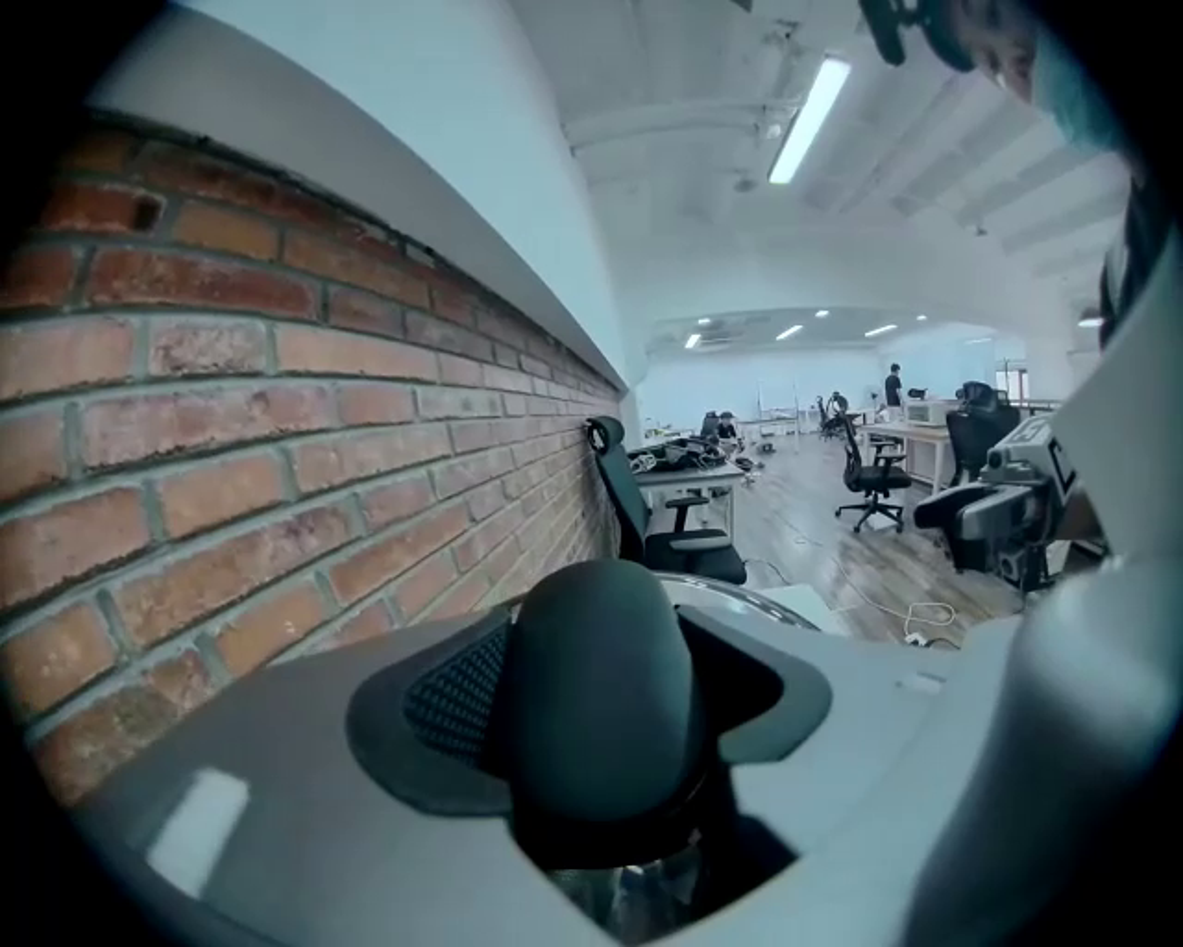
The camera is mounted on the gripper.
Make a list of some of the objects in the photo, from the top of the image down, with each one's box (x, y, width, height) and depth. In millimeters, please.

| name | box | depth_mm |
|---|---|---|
| black office chair | [586, 416, 161, 168] | 1154 |
| white desk | [636, 462, 109, 73] | 1499 |

